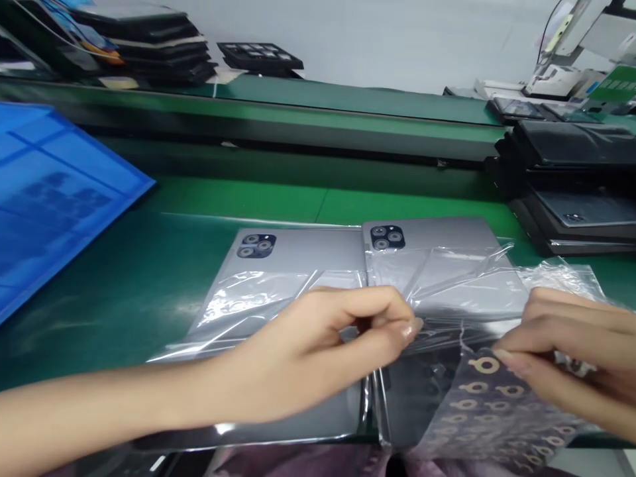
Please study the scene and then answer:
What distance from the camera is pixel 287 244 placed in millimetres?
303

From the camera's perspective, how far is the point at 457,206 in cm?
40.0

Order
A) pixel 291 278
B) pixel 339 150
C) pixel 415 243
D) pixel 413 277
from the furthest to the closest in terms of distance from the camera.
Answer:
pixel 339 150
pixel 291 278
pixel 415 243
pixel 413 277

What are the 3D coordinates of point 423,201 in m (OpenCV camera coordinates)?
(0.227, -0.112, 0.426)

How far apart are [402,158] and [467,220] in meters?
0.406

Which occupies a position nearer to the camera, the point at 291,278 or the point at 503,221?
the point at 291,278

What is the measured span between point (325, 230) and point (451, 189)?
36.1 centimetres

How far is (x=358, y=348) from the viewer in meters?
0.094

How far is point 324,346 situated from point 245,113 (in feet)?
3.061

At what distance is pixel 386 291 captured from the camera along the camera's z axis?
106mm

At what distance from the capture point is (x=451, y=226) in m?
0.231

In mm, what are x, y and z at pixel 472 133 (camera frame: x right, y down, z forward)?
(480, -460, 560)

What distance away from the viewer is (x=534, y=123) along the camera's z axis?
313 millimetres

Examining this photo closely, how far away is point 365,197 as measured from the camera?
460 millimetres

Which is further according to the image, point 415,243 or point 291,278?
point 291,278

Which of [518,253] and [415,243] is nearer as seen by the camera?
[415,243]

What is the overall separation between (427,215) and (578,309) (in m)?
0.365

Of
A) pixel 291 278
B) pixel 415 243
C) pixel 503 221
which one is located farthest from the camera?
pixel 503 221

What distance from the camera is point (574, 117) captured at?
0.490m

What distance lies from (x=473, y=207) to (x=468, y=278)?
1.018 ft

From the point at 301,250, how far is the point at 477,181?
0.490 meters

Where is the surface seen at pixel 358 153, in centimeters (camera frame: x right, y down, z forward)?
(10.8, -30.7, 57.2)

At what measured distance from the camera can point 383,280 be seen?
0.696 ft
